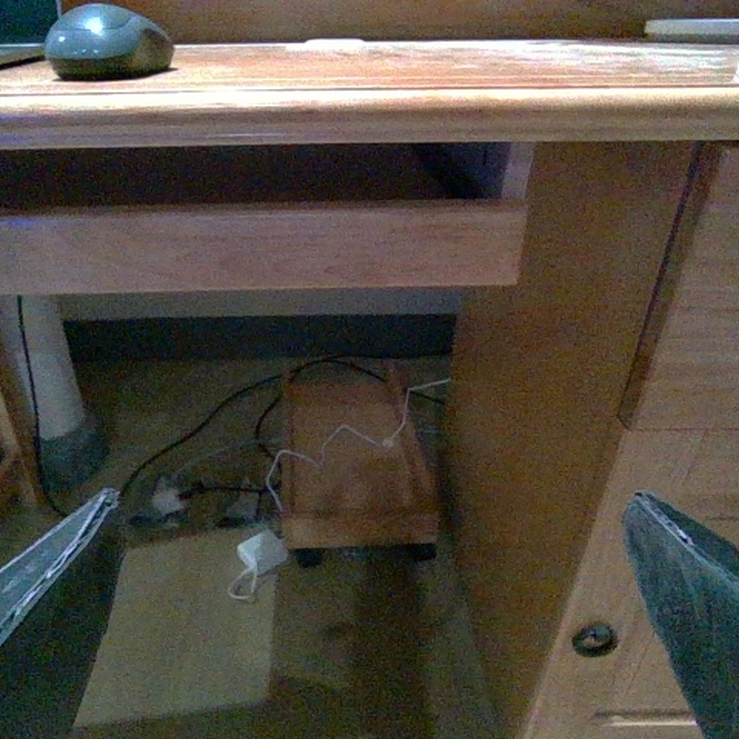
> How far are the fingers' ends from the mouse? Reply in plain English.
The mouse sits 0.365 m from the gripper's fingertips.
